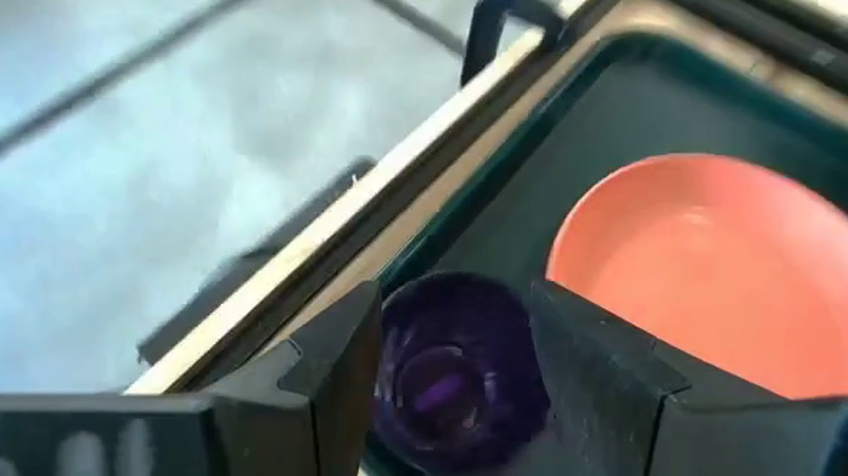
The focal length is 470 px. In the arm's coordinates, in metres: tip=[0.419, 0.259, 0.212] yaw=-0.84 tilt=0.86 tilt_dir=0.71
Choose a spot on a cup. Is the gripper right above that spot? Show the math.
Cup: at (452, 380)
Spot straight below the gripper: (432, 411)
Offset right in the image ≈ 0.013 m
Offset up in the image ≈ 0.017 m
Image right, in the arm's axes = (cos(yaw), sin(yaw)) = (cos(-0.84), sin(-0.84)) = (0.667, -0.745)
Image up, in the arm's axes = (-sin(yaw), cos(yaw)) = (0.745, 0.667)
Move = offset right * image right + offset up * image up = 0.013 * (0.667, -0.745) + 0.017 * (0.745, 0.667) = (0.021, 0.002) m
Goal = tip + move = (0.419, 0.259) + (0.021, 0.002) = (0.440, 0.261) m
Distance to move = sqrt(0.021^2 + 0.002^2) = 0.021 m
Lined up (within 0.02 m)? 0.021 >= 0.02, so no
